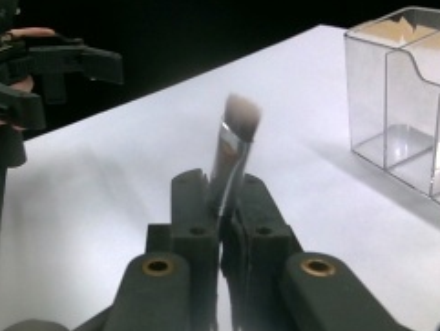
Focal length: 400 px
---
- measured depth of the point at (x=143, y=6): 86 centimeters
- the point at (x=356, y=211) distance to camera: 29 centimeters
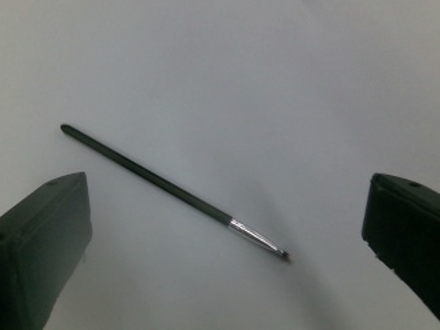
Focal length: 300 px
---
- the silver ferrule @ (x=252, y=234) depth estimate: 16 centimeters
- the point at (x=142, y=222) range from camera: 16 centimeters
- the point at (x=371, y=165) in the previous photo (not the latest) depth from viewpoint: 33 centimeters
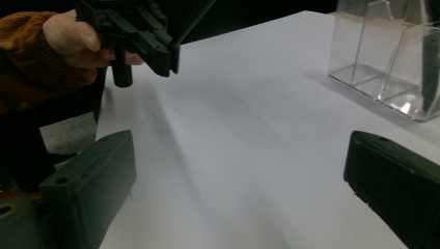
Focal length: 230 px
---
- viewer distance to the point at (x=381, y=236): 15 centimeters
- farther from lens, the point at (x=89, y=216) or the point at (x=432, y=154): the point at (x=432, y=154)
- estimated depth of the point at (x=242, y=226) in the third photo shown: 17 centimeters
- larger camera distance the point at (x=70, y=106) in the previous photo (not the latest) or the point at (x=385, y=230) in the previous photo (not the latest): the point at (x=70, y=106) in the previous photo (not the latest)
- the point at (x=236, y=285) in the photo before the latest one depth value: 15 centimeters
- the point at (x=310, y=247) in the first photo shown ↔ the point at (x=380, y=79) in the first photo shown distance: 12 centimeters
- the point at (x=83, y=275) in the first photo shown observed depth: 29 centimeters
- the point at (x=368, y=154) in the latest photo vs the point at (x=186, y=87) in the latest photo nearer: the point at (x=368, y=154) in the latest photo
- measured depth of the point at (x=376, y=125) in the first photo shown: 30 centimeters
